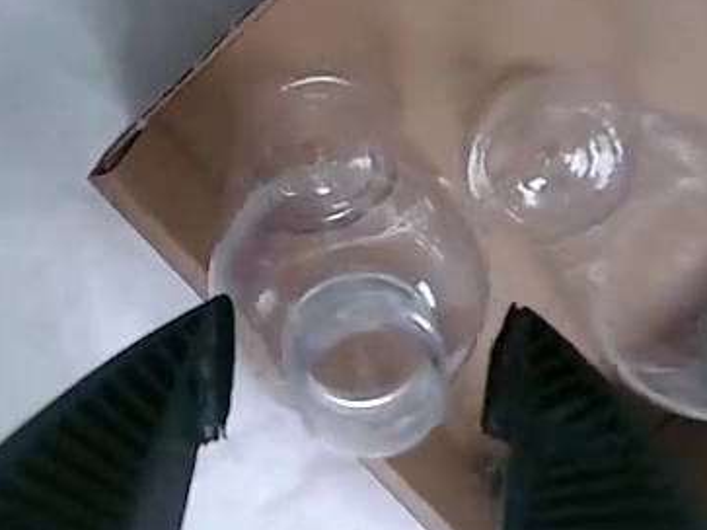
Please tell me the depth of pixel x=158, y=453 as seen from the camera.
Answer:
~10.5 cm.
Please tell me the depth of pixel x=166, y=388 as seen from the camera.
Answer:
~11.6 cm.
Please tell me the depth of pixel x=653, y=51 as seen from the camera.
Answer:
~20.9 cm.
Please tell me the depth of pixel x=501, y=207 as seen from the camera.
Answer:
~21.8 cm.
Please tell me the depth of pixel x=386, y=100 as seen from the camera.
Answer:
~20.7 cm.
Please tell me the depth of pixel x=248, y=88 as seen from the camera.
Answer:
~20.3 cm.
